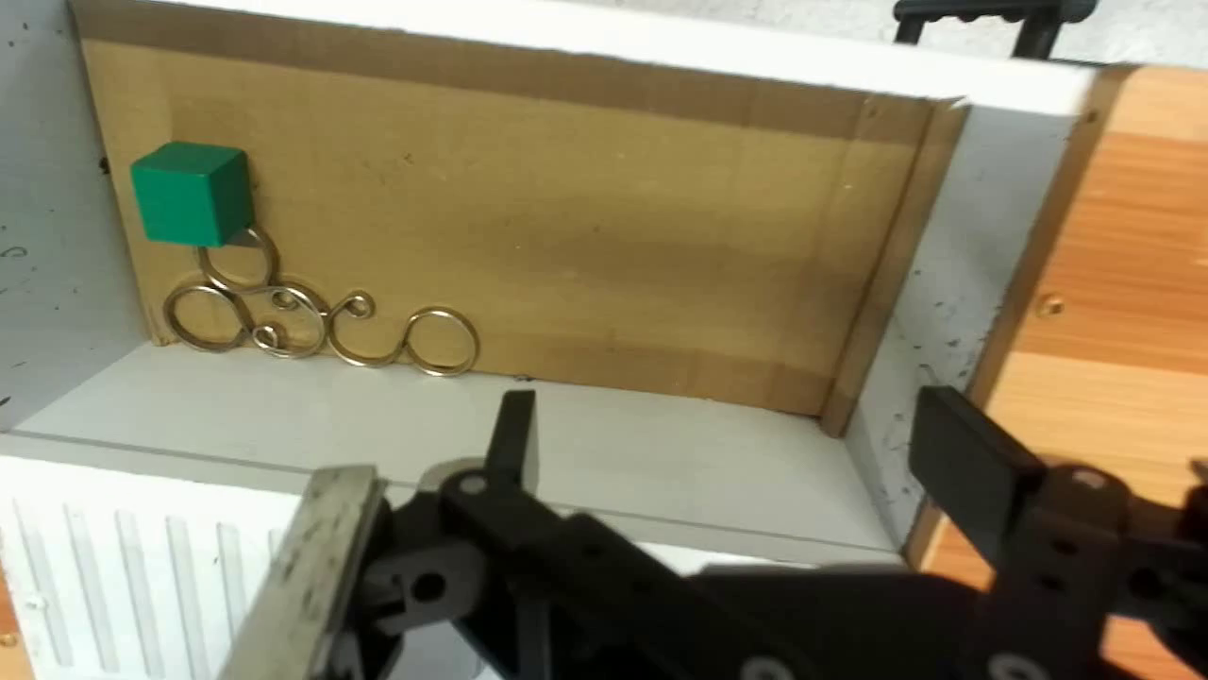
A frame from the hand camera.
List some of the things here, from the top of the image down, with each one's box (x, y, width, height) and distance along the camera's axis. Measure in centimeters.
1. green cube: [131, 142, 123, 105]; 25.8 cm
2. metal wire scroll hook: [327, 291, 153, 86]; 30.9 cm
3. white ribbed panel: [0, 458, 296, 222]; 25.9 cm

